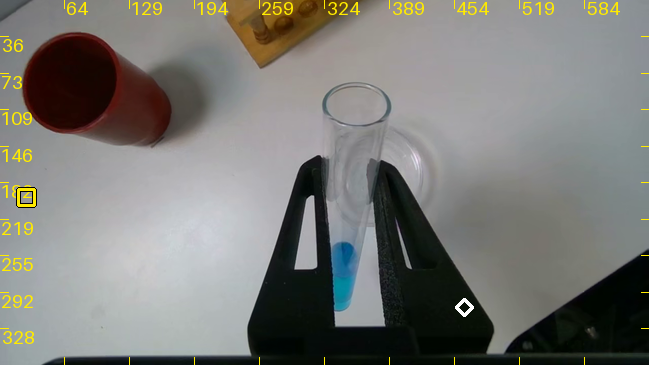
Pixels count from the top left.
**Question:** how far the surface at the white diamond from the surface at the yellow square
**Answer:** 448 mm

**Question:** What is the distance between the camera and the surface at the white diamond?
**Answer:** That's 72 mm.

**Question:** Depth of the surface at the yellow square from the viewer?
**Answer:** Approximately 350 mm.

